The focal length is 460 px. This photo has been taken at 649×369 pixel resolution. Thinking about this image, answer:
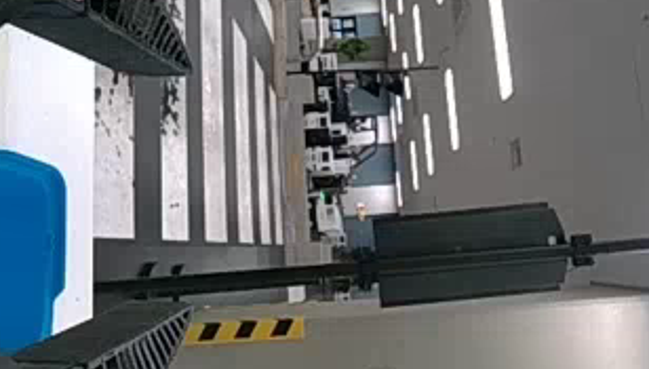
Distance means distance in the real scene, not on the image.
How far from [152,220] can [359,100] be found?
7.764 metres

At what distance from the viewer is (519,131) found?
429.9 cm

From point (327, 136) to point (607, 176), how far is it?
283.19 inches

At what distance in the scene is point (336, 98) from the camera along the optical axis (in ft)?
31.565

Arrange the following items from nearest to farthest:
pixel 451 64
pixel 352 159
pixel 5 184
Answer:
1. pixel 5 184
2. pixel 451 64
3. pixel 352 159

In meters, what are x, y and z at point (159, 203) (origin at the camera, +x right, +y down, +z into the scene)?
(-0.929, 0.108, 2.644)

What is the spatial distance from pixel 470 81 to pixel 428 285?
4.743 metres

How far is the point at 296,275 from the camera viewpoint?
5.479 feet

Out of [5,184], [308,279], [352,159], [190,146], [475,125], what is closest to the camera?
[5,184]

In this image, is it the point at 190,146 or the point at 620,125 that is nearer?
the point at 620,125

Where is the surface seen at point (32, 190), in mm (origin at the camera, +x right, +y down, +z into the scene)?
(-271, 6, 441)

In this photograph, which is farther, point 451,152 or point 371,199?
point 371,199

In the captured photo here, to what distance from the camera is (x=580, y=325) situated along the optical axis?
7.340 feet

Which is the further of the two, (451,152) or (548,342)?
(451,152)

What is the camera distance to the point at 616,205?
9.019 ft

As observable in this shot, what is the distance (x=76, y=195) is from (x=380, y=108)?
9.423 m

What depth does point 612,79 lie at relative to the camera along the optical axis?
8.901 ft

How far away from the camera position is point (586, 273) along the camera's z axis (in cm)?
309.4

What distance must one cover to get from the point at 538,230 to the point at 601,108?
5.513 ft

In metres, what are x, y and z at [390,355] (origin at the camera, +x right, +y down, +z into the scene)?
(0.339, 0.868, 2.301)

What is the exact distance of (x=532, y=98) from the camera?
12.967ft

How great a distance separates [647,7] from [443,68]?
15.631 ft

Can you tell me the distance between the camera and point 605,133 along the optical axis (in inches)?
110.91
